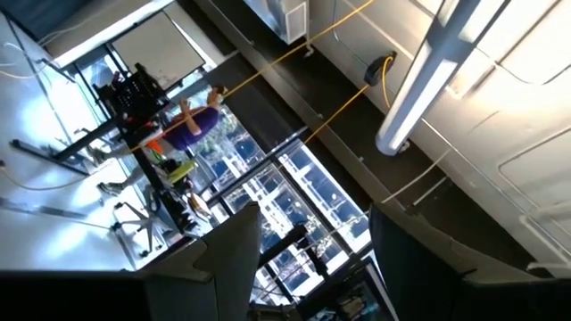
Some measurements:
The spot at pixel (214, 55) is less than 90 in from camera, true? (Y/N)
N
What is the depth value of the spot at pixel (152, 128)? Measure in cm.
The spot at pixel (152, 128) lies at roughly 225.0 cm from the camera.
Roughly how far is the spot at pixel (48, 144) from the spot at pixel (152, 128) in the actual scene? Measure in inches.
The actual distance between the spot at pixel (48, 144) and the spot at pixel (152, 128) is close to 44.6 in.
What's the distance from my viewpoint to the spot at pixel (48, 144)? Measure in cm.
The spot at pixel (48, 144) appears at a camera distance of 256.2 cm.
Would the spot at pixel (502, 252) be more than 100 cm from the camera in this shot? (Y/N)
Y
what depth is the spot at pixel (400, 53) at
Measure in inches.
The distance from the camera to the spot at pixel (400, 53) is 106.5 in.
